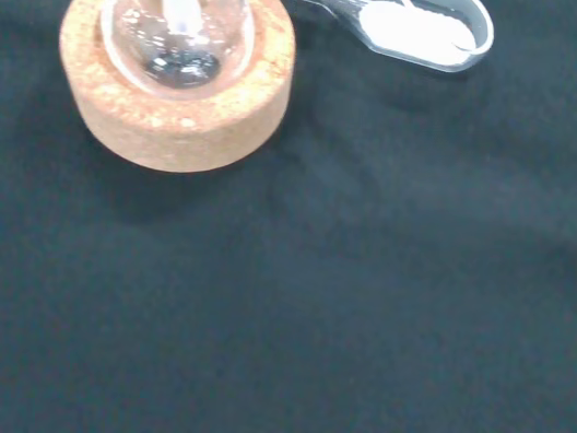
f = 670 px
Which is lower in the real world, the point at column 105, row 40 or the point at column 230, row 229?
the point at column 230, row 229

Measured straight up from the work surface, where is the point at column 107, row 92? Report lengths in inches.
1.1 in

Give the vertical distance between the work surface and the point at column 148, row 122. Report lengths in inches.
1.1 in

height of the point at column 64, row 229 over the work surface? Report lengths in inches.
0.0 in

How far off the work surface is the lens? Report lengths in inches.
8.5 in

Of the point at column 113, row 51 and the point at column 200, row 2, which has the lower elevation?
the point at column 113, row 51

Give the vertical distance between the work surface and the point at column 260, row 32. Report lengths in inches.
1.2 in

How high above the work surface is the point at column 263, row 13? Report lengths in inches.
1.2 in

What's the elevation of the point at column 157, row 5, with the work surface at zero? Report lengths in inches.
1.9 in

